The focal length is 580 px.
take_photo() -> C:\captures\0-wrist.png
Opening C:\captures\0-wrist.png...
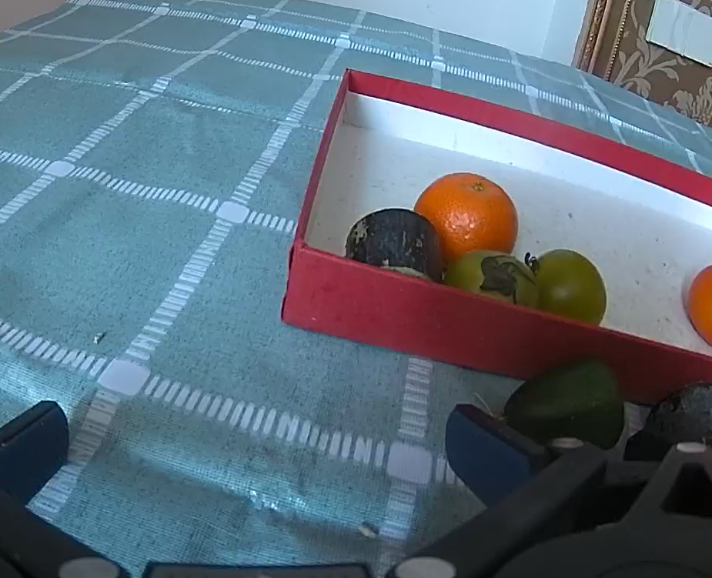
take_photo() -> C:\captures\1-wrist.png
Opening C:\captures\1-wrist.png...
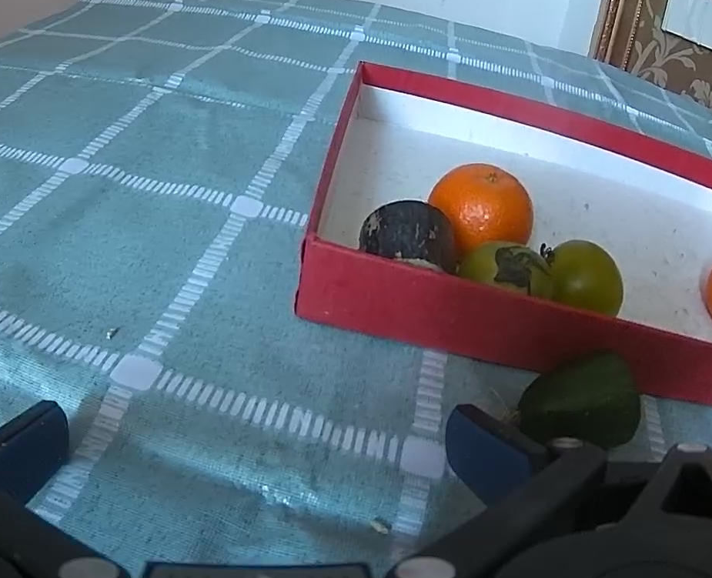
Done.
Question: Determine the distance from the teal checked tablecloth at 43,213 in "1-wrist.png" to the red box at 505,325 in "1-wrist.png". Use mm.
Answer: 187

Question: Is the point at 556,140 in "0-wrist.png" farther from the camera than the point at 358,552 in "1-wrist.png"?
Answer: Yes.

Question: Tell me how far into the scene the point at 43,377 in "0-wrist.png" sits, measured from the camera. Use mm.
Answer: 153

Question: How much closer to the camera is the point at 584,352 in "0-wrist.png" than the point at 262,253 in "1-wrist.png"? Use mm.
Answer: 40

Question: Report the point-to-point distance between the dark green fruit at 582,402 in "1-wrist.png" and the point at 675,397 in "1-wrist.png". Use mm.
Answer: 64

